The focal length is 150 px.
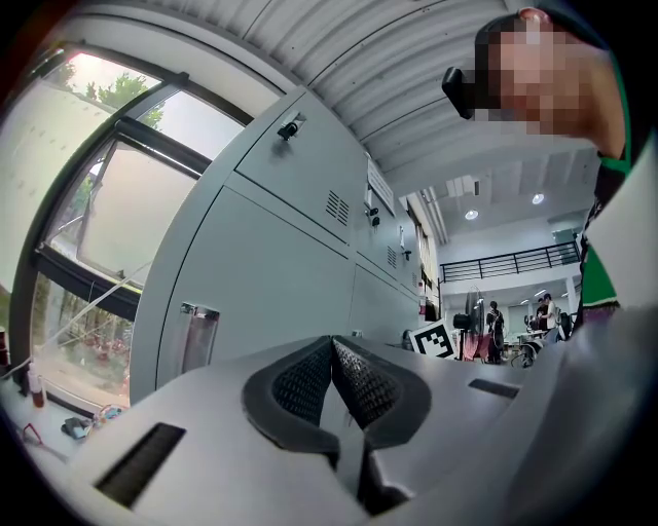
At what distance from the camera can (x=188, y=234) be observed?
0.14 meters

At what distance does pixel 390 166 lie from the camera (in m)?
1.59

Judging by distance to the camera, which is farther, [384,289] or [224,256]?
[384,289]

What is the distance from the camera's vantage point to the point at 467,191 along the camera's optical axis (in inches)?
146.29

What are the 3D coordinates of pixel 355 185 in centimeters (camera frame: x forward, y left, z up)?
(41.5, -7.6, 22.0)

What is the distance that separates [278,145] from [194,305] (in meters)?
0.29

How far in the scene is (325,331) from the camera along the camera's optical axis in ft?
0.85

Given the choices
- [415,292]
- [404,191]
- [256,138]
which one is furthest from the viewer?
[404,191]

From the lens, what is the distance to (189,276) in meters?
0.13

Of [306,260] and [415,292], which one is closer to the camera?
[306,260]

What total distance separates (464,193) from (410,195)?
1.98m

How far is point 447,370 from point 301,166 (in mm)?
343

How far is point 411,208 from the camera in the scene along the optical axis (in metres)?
4.48

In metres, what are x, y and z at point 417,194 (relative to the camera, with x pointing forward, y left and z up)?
(4.005, -2.632, 1.986)

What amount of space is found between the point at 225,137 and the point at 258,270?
134.9 cm

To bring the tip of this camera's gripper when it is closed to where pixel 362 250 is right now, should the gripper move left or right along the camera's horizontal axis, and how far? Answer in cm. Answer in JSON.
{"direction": "right", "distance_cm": 7.7}

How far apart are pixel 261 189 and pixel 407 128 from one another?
173.9cm

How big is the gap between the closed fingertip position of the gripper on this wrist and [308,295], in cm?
14.1

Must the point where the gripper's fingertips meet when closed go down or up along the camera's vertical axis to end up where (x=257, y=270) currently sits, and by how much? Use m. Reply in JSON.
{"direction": "up", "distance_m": 0.042}

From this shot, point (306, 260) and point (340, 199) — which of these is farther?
point (340, 199)

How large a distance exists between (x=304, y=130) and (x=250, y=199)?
0.25 meters

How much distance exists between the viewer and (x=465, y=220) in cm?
474.2

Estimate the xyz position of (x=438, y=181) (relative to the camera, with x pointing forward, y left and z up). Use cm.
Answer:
(133.2, -116.1, 85.4)

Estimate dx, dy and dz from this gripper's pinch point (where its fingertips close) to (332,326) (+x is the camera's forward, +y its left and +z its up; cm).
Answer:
(16.3, 0.1, -6.5)

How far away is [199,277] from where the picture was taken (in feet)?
0.46

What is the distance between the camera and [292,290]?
0.23 meters

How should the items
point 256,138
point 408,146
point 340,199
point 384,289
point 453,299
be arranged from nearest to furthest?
1. point 256,138
2. point 340,199
3. point 384,289
4. point 408,146
5. point 453,299
